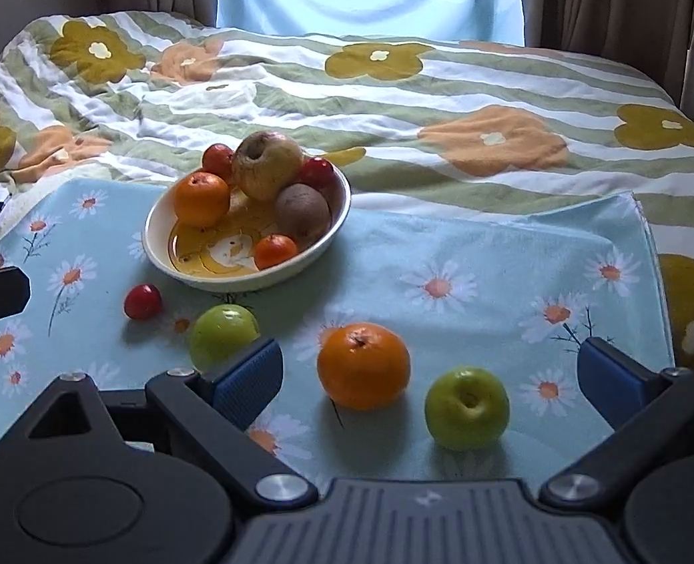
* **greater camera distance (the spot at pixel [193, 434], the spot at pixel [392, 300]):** the spot at pixel [392, 300]
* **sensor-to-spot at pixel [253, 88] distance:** 44 inches
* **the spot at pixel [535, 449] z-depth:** 11 inches
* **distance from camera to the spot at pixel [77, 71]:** 46 inches
